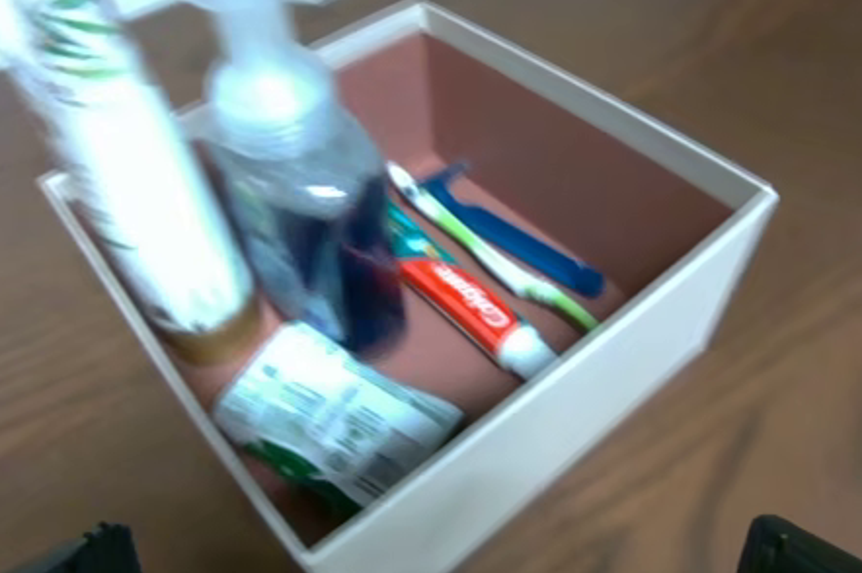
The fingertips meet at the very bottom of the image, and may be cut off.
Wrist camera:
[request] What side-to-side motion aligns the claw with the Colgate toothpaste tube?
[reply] 1.0 in right.
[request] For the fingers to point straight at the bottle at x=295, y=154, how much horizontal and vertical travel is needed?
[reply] 1.7 in left; 1.2 in up.
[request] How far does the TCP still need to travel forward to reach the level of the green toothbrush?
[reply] 8.0 in.
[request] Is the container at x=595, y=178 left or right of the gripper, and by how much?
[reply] 2.9 in right.
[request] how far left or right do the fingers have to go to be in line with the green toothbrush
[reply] 1.9 in right.
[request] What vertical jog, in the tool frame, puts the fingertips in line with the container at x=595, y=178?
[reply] 0.4 in up.
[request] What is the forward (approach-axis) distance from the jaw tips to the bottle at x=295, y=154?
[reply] 5.8 in.
